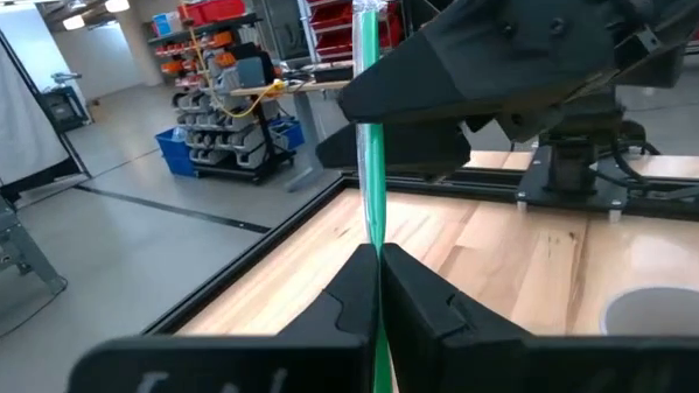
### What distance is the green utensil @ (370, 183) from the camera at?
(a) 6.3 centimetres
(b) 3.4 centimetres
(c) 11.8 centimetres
c

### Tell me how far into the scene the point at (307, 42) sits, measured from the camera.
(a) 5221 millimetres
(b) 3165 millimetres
a

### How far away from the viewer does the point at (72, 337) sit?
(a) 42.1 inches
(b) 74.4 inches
b

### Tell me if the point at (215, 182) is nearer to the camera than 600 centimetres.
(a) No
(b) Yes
b

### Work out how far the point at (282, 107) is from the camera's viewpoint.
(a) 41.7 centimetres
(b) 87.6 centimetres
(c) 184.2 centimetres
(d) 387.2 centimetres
d

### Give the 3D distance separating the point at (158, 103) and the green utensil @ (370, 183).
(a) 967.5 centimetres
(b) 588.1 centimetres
b

